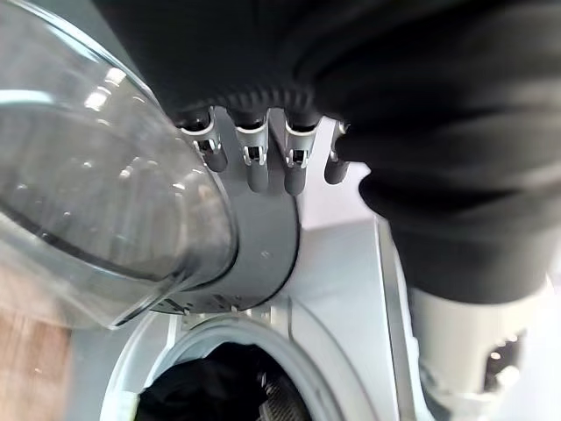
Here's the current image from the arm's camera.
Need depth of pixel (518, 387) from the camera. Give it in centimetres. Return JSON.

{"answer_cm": 21.5}

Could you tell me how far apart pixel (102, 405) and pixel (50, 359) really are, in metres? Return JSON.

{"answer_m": 0.188}

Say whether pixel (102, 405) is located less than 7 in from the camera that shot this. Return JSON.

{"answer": false}

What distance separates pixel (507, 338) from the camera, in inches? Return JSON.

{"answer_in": 2.5}

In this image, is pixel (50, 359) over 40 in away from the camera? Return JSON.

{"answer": false}

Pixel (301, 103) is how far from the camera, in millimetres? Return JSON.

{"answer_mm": 77}

